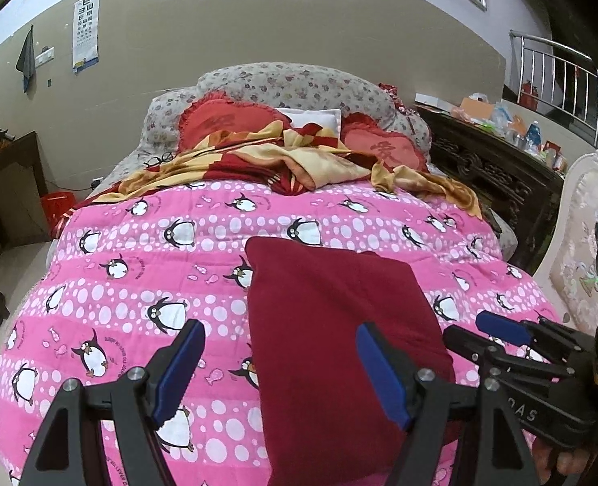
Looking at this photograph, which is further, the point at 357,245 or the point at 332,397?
the point at 357,245

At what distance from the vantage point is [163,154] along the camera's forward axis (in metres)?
0.84

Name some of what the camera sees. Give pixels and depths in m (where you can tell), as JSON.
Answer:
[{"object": "eye chart", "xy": [86, 36]}, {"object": "pink quilt", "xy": [136, 240], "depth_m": 0.336}]

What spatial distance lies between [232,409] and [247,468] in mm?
63

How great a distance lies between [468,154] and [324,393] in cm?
138.1

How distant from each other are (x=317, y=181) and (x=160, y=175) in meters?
0.34

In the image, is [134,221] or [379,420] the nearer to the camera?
[379,420]

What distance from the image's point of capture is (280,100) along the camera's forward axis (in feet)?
2.94

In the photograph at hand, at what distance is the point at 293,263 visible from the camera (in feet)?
0.90

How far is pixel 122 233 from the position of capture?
332 millimetres

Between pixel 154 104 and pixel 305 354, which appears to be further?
pixel 154 104

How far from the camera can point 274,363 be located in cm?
18.6

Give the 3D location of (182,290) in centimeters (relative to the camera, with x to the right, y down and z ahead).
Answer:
(-15.1, 6.2, 29.5)

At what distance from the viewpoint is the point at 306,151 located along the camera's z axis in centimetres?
49.2

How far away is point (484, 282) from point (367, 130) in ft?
2.68

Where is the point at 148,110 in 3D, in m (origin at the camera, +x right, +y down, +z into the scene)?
(-0.606, -0.567, 0.788)

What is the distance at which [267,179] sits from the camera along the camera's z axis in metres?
0.47

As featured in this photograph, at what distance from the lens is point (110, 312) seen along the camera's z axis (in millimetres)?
235
